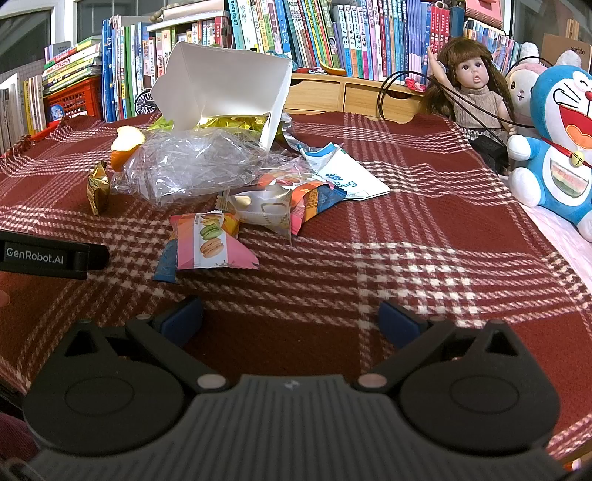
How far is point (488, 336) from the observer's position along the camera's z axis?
2.59 inches

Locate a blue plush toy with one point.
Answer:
(558, 147)

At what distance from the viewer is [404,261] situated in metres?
0.18

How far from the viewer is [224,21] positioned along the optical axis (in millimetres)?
447

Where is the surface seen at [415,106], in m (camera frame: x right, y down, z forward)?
(0.259, -0.275, 0.497)

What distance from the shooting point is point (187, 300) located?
0.12 meters

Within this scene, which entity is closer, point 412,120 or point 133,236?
point 133,236

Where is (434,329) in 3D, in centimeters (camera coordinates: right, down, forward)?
(4.6, 3.0, 7.7)

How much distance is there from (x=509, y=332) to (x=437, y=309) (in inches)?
3.41

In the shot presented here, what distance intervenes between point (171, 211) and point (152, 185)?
41 millimetres

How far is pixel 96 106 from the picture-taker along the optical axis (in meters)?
0.53

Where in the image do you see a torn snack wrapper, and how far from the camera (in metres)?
[281, 207], 0.187 metres

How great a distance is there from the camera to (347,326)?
0.14 metres

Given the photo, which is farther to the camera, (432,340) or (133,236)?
(133,236)

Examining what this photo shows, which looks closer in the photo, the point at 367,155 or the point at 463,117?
the point at 367,155

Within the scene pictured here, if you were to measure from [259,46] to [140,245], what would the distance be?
54.6cm

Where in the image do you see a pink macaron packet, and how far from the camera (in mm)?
(208, 242), 148 mm

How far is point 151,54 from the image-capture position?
49.1 cm

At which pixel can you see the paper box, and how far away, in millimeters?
(221, 92), 234 millimeters

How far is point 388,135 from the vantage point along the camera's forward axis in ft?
1.39

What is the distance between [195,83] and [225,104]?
5.2 cm

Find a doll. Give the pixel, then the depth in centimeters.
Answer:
[477,96], 37.0 centimeters
